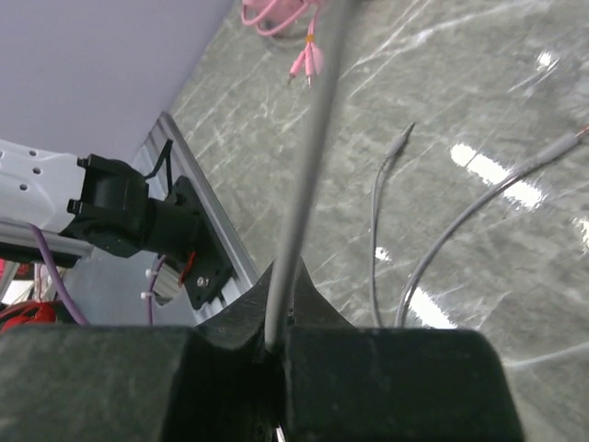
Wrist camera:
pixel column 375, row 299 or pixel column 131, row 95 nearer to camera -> Should be pixel column 375, row 299.
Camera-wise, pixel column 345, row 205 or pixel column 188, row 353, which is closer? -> I'd say pixel column 188, row 353.
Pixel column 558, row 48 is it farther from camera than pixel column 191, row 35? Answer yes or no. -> No.
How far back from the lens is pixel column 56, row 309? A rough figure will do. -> About 634 mm.
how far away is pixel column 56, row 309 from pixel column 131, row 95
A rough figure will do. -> Around 398 mm, point to point.
